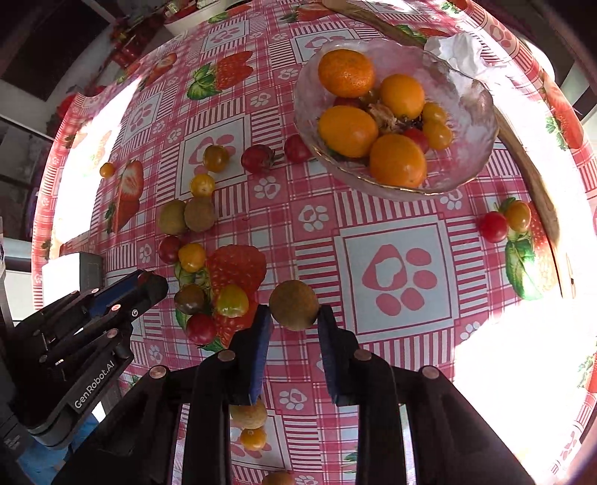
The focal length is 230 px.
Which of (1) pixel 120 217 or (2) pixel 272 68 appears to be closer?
(2) pixel 272 68

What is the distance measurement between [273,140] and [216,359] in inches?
6.16

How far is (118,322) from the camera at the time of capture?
102 millimetres

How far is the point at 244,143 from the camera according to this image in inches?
6.69

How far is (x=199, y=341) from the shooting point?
140mm

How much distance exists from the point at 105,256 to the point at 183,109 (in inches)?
7.60

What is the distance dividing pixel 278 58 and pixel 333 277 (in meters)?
0.228

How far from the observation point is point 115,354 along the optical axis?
0.272ft

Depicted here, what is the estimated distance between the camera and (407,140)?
0.105 meters

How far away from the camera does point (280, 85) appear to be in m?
0.170

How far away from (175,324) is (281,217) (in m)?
0.123

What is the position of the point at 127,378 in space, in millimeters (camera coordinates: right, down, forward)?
(-186, 138, 180)

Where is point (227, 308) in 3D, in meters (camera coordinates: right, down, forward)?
(-0.041, 0.034, 0.138)

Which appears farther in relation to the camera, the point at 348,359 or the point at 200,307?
the point at 200,307

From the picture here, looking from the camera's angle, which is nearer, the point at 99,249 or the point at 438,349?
the point at 438,349

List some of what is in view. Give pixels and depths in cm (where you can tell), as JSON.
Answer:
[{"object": "glass bowl", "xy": [466, 123]}, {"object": "round brown fruit", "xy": [294, 304], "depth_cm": 10.9}]

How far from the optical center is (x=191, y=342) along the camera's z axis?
0.529ft

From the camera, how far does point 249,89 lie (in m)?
0.178
